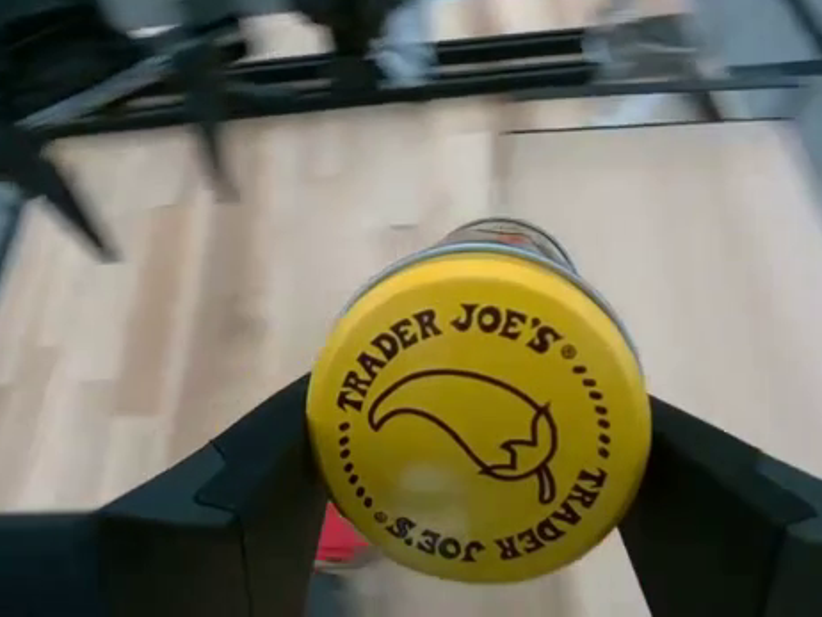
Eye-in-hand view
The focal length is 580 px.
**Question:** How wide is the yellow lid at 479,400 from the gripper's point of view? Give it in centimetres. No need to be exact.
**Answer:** Somewhere near 5 cm.

